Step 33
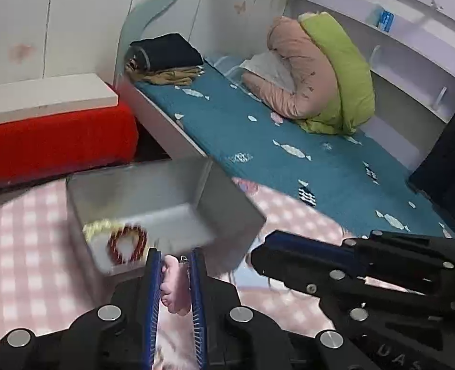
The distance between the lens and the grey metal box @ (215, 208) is 30.4 cm.
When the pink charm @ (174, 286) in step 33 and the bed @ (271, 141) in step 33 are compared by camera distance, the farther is the bed.
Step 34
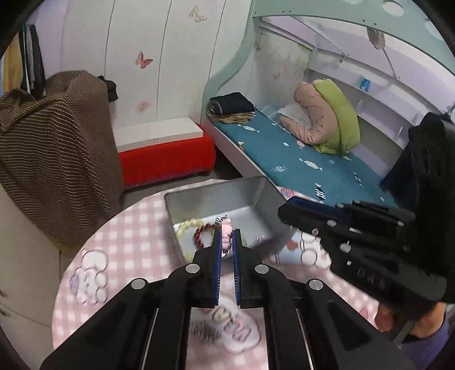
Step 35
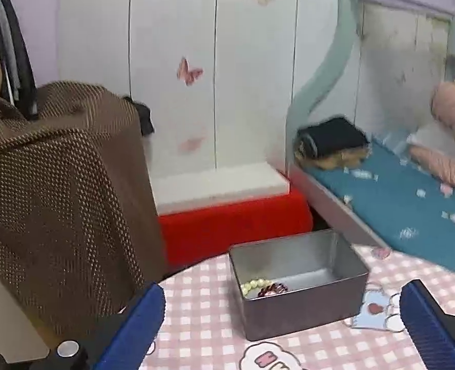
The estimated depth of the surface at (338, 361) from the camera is 28.5 cm.
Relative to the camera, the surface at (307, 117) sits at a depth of 163.1 cm.
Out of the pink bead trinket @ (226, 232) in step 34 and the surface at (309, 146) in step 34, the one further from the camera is the surface at (309, 146) in step 34.
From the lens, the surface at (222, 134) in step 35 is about 160.6 cm away.
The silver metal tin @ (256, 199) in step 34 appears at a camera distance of 28.3 cm.
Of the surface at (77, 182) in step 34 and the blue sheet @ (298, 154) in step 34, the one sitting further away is the blue sheet @ (298, 154) in step 34.
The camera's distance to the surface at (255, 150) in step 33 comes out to 108.4 cm.
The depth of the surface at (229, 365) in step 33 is 6.7 cm.
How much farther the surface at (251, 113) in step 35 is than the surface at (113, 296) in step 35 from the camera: 77.3 cm.
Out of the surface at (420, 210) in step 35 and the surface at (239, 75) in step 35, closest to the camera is the surface at (420, 210) in step 35.
